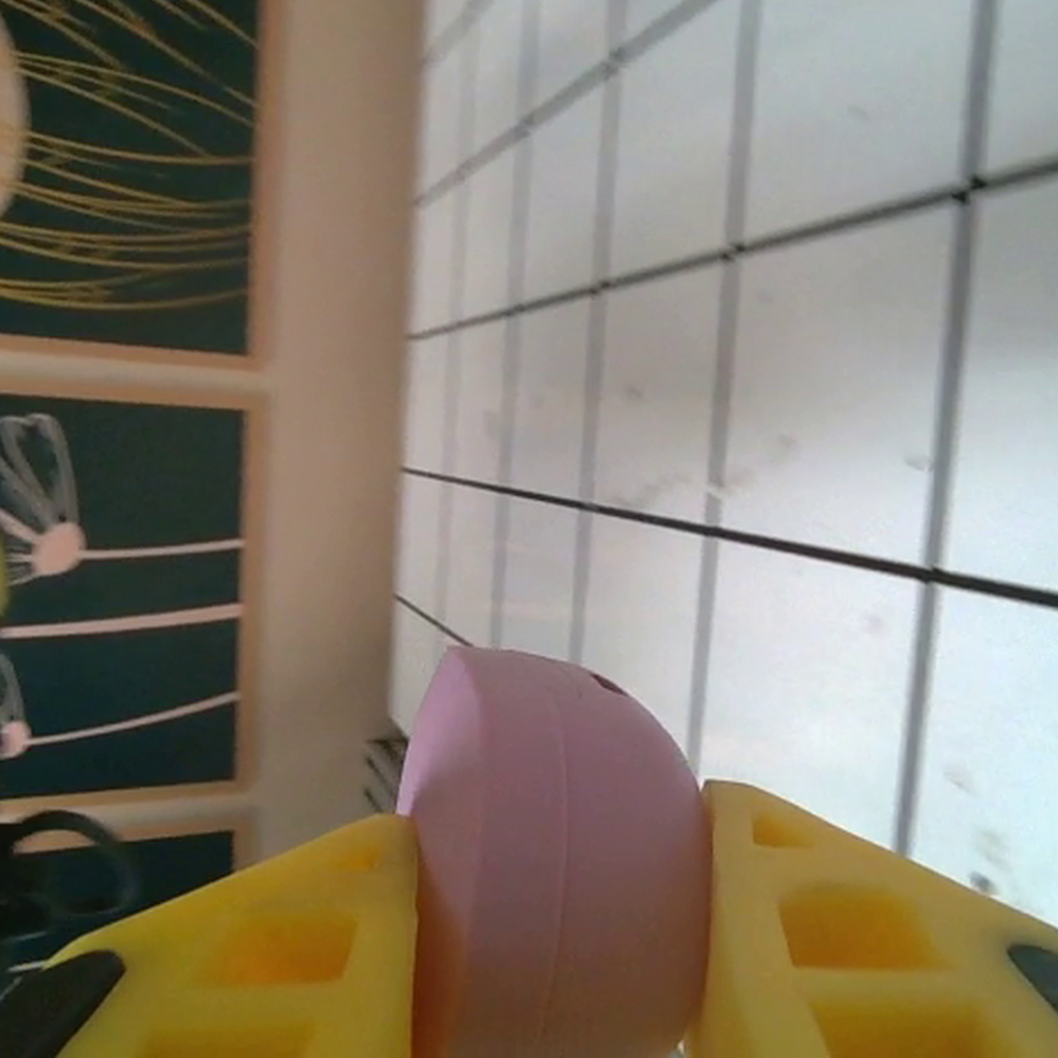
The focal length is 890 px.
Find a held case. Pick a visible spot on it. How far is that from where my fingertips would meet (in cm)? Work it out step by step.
Where the fingertips would meet: at (556, 854), depth ≈ 9.3 cm
Held case: at (549, 878), depth ≈ 7.4 cm
Forward = object depth − fingertip depth = 7.4 − 9.3 = -1.9 cm
Right of the fingertips ≈ -0.1 cm
Down from the fingertips ≈ -0.5 cm
Distance = √(forward² + right² + down²) = √((-1.9)² + (-0.1)² + (-0.5)²) = 2.0 cm
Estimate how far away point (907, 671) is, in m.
0.243
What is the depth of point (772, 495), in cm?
29.7
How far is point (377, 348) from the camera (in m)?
0.748
